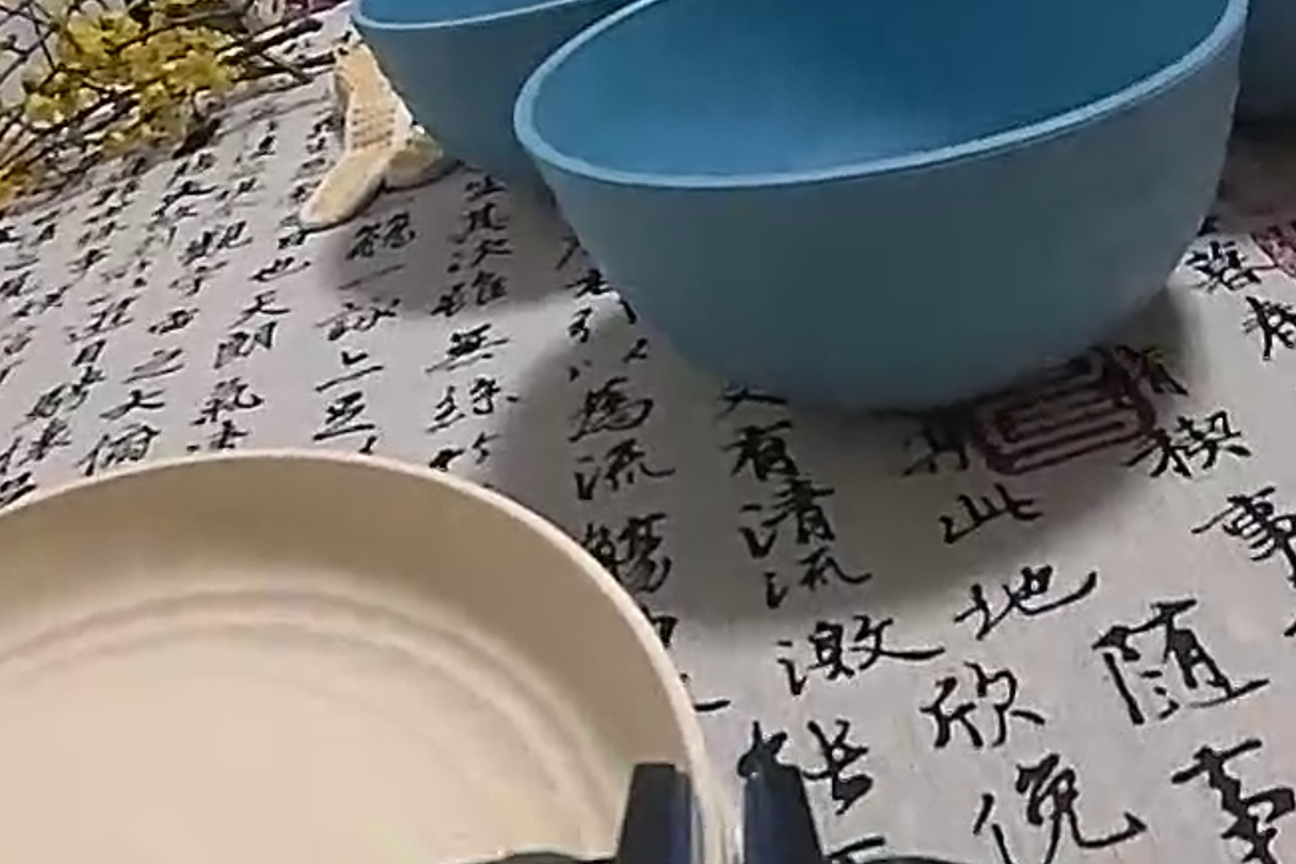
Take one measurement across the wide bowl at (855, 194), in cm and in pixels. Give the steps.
Real span: about 12.3 cm
Opposite edges: (587, 248), (1235, 80)
Span in pixels = sqrt((1235 - 587)^2 + (248 - 80)^2) = 669 px
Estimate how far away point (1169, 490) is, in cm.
26.5
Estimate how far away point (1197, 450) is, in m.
0.271
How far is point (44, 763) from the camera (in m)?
0.210
